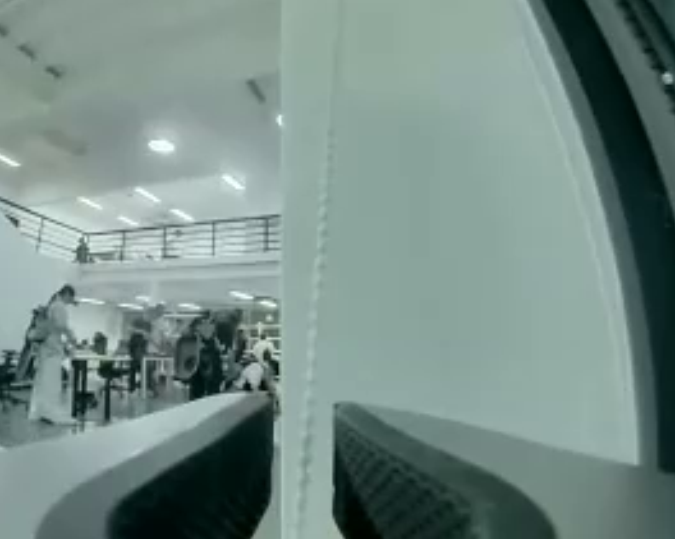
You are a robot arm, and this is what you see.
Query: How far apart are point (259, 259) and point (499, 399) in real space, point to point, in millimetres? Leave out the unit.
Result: 3783
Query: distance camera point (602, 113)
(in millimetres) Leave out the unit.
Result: 230
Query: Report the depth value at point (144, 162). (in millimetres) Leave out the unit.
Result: 3442
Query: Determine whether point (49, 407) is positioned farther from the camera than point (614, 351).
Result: Yes.
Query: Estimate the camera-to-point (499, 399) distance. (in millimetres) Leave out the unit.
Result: 224
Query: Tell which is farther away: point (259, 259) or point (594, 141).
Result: point (259, 259)
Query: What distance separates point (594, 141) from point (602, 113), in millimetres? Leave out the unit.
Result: 22
